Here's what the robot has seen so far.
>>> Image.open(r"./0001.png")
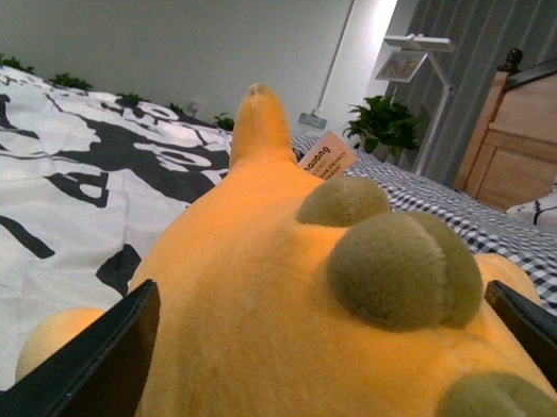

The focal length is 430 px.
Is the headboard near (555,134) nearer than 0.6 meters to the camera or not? no
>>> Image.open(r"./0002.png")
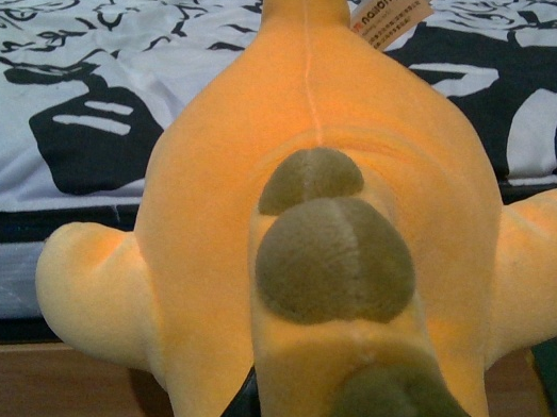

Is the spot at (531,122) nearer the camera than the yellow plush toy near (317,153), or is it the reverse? the yellow plush toy near (317,153)
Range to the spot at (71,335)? ~0.125 meters
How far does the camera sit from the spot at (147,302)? ~0.117 meters
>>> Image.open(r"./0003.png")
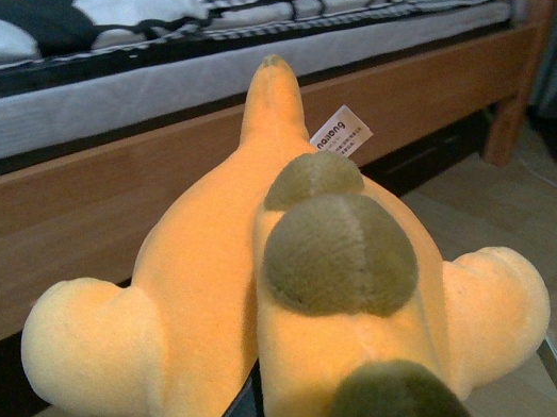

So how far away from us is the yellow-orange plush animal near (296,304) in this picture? ~0.064 meters
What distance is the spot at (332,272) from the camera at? ~0.061 meters
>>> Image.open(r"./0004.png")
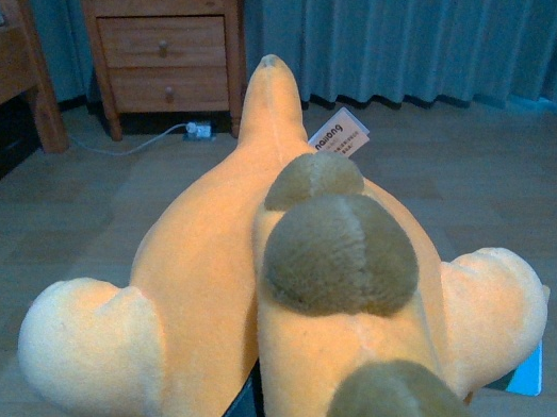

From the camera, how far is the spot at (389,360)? ~0.063 meters
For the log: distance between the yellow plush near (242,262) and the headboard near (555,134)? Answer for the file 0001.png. ~1.672 meters
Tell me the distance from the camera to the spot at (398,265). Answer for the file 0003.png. ~0.064 meters
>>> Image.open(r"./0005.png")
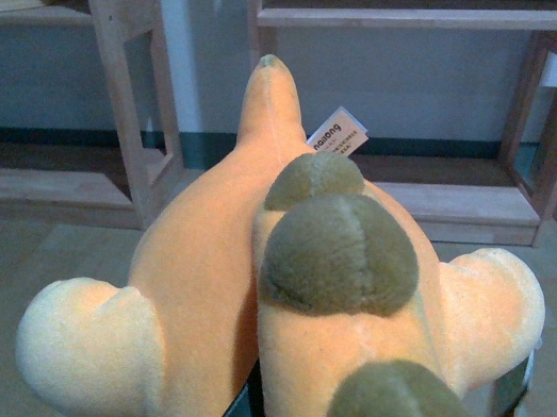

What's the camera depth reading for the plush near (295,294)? ~0.066 meters
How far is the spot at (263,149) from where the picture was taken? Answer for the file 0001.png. ~0.208 meters
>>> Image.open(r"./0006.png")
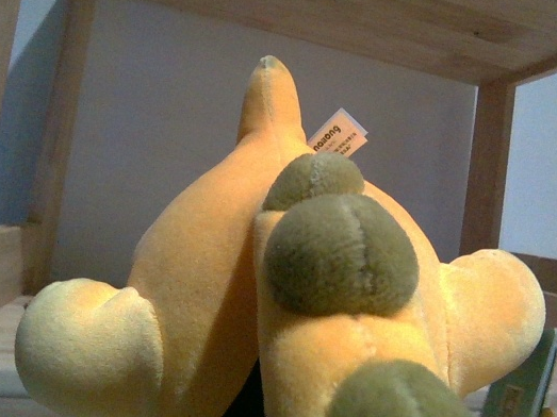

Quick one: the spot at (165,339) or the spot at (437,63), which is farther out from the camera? the spot at (437,63)
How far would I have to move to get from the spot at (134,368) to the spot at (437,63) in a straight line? ~0.609 meters
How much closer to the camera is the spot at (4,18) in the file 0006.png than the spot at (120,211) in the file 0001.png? 0.064 meters
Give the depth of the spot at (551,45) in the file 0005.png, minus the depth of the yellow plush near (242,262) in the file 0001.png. 0.801 meters
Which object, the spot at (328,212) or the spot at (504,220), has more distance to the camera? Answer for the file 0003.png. the spot at (504,220)
